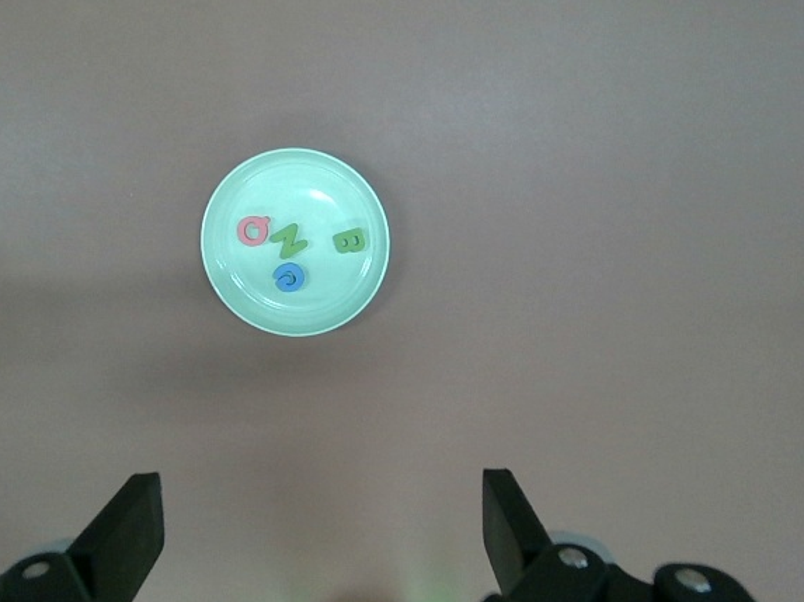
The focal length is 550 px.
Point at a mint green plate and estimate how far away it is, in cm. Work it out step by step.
Position in the image: (293, 223)
Edges: (201, 242), (389, 242)
Apparent size = 389 - 201 = 188 px
Real size ≈ 19.8 cm
Distance from the camera = focal length × real size / apparent size = 550 × 19.8 / 188 = 57.9 cm
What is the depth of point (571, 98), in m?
0.56
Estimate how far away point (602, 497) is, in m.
0.64
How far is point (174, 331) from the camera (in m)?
0.61
